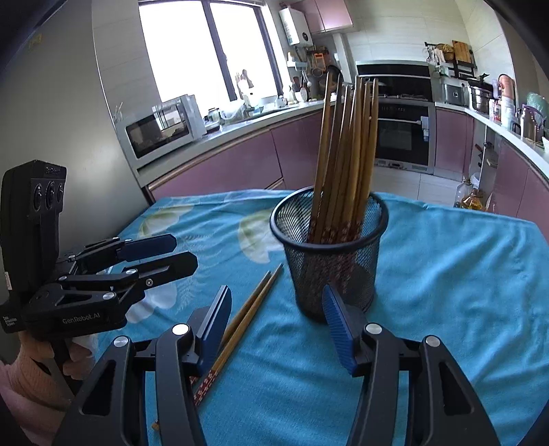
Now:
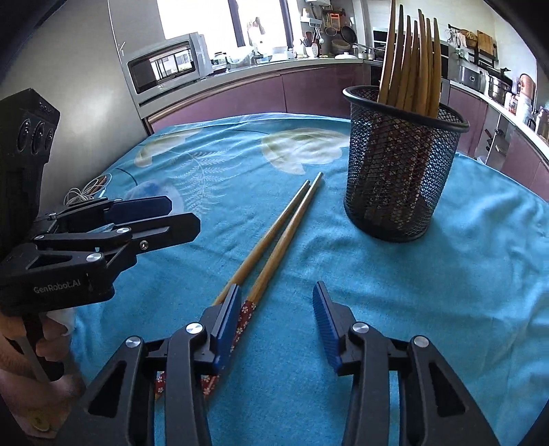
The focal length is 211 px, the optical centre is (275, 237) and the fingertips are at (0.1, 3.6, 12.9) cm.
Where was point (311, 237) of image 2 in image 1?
[264, 323]
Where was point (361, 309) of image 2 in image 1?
[294, 380]
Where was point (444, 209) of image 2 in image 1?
[391, 282]
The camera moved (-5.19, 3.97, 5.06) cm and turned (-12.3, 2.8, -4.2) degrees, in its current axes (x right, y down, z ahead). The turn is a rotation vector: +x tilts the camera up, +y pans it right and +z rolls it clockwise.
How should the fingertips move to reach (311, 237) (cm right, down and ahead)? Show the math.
Same point in image 1: (264, 323)
Lens distortion: small
Without the rotation = (264, 323) rotated by (12.3, -2.8, 4.2) degrees = (250, 273)
Parallax in x = 250 - 311 = -61 px
Pixels from centre = 250 - 275 = -25 px
Depth = (focal length × move right - pixels from centre × move ahead) / parallax = (211 × (-5.19) - (-25) × 5.06) / (-61) = (-1095.09 - (-126.5)) / (-61) = -968.59 / (-61) = 15.9 cm
Right of the camera = (x - centre x) × depth / focal length = (311 - 275) × 15.9 / 211 = 2.7 cm
Down from the camera = (y - centre y) × depth / focal length = (237 - 237) × 15.9 / 211 = 0.0 cm
From the fingertips = (right, down, depth) - fingertips = (2.7, 0.0, 15.9) - (0.1, 3.6, 12.9) = (2.6, -3.6, 3.0) cm
Between the fingers? no
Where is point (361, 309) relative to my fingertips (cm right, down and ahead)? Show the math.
Same point in image 1: (294, 380)
Lens distortion: too large to triangulate
Estimated depth ≈ 11.4 cm
Right of the camera ≈ 5.2 cm
Down from the camera ≈ 4.3 cm
From the fingertips = (right, down, depth) - fingertips = (5.2, 4.3, 11.4) - (0.1, 3.6, 12.9) = (5.1, 0.7, -1.5) cm
Between the fingers? no
